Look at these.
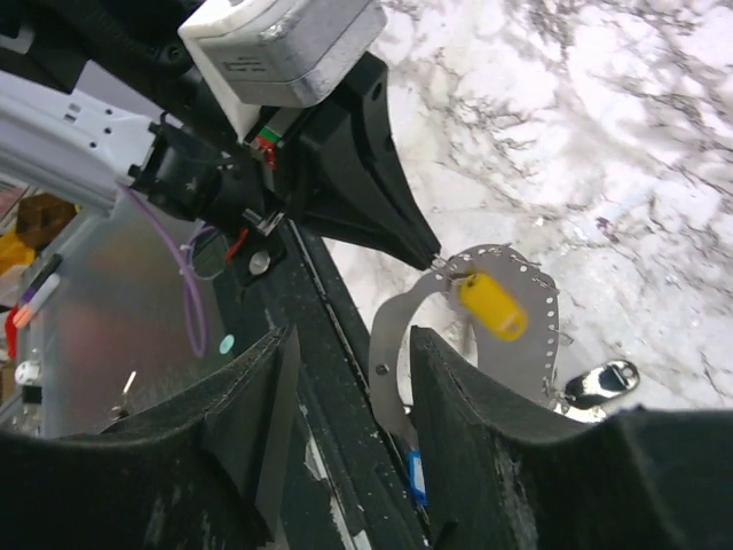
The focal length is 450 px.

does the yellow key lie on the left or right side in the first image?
right
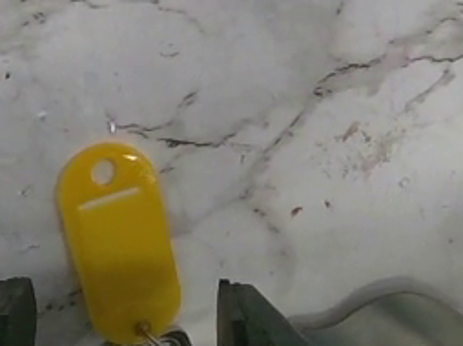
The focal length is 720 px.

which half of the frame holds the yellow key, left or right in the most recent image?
left
